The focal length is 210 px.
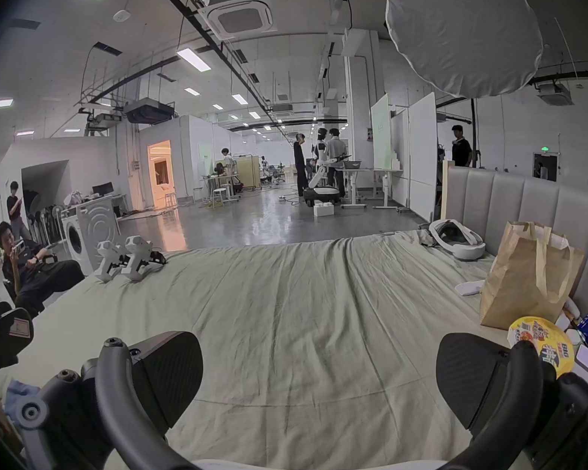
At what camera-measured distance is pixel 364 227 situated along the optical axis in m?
2.81

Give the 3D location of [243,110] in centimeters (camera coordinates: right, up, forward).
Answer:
(-191.4, 447.7, 678.8)

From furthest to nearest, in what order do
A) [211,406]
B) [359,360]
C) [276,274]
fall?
[276,274] > [359,360] > [211,406]

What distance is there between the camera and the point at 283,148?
267.91 inches

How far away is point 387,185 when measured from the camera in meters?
3.81

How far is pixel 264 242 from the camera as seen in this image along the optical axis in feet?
8.85

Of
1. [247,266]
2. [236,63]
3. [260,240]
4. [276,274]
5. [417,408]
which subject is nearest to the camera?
[417,408]

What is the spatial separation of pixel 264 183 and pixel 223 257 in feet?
20.45

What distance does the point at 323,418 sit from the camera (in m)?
0.26

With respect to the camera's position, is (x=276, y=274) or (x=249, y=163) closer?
(x=276, y=274)

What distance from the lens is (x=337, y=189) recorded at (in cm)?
407.8

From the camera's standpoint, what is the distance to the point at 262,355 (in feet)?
1.31

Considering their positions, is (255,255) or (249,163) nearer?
(255,255)

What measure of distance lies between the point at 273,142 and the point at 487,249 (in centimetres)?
713.9

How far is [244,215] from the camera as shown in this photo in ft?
14.04

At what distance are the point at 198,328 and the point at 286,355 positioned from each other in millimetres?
250

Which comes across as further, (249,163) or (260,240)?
(249,163)

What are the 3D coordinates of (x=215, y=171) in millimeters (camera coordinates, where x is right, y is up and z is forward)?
(-2380, 1904, 6005)

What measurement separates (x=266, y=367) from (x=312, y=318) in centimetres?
17.9

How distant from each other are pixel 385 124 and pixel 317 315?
4.01 meters

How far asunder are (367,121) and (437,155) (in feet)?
12.26

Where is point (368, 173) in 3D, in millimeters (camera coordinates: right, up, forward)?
(1803, 1526, 4895)

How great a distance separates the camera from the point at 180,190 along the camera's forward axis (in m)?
6.56
